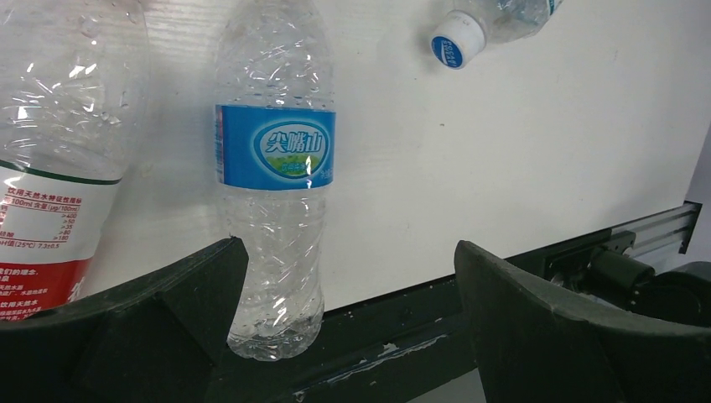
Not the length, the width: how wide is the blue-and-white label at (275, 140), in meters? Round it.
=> 0.04 meters.
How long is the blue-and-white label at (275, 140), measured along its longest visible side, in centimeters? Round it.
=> 6 centimeters.
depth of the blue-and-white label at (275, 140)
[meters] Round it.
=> 0.17 meters.
